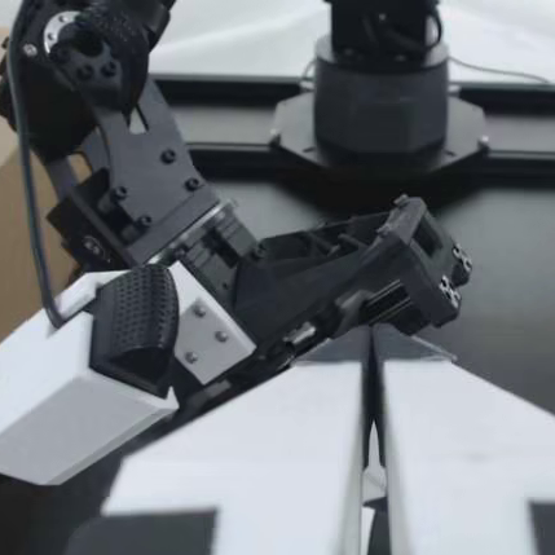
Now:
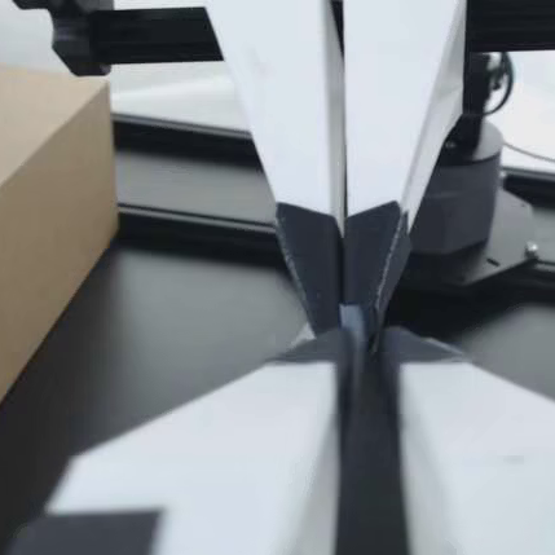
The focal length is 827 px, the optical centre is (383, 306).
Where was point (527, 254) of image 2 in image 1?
[479, 144]
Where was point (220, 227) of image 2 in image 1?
[217, 152]
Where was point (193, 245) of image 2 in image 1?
[196, 171]
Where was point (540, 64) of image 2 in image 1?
out of view
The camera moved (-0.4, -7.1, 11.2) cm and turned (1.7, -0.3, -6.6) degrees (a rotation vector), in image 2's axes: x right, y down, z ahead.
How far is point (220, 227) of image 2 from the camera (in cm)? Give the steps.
Same point in image 1: (217, 152)
Lens distortion: small
With the camera's turn undone = (217, 152) rotated by (-1.7, 0.3, 6.6) degrees = (240, 160)
Parallax in y = 160 − 227 = -67 px
Pixels from centre = 160 − 306 = -146 px
Depth = (focal length × move down − pixels from centre × move ahead) ÷ parallax = (827 × (-7.1) − (-146) × 11.2) ÷ (-67) = (-5871.7 − (-1635.2)) ÷ (-67) = -4236.5 ÷ (-67) = 63.2 cm
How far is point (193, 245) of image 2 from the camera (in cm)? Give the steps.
Same point in image 1: (196, 171)
Lens distortion: small
With the camera's turn undone = (196, 171) rotated by (-1.7, 0.3, 6.6) degrees = (217, 176)
Parallax in y = 176 − 245 = -69 px
Pixels from centre = 176 − 306 = -130 px
Depth = (focal length × move down − pixels from centre × move ahead) ÷ parallax = (827 × (-7.1) − (-130) × 11.2) ÷ (-69) = (-5871.7 − (-1456)) ÷ (-69) = -4415.7 ÷ (-69) = 64.0 cm
